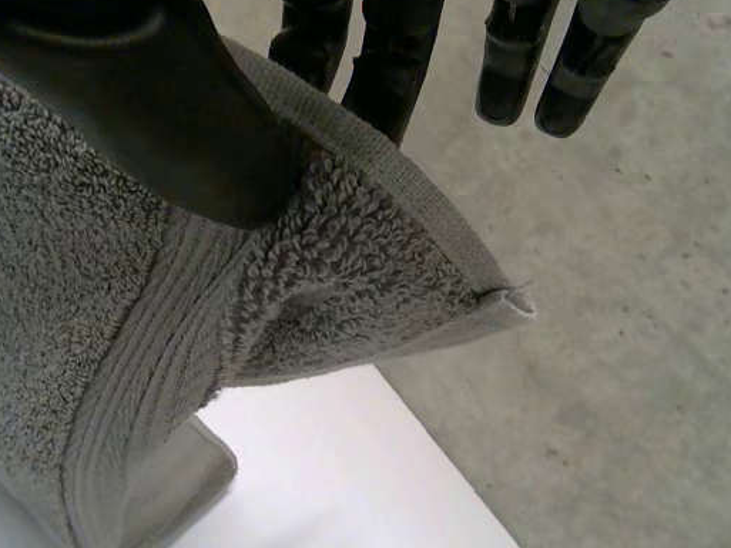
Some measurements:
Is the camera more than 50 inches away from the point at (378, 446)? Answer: No.
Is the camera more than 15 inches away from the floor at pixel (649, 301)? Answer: Yes.
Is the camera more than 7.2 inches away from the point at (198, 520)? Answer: Yes.
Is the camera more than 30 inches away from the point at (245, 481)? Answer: No.
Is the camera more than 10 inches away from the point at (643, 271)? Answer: Yes.
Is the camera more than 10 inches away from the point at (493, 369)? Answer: Yes.
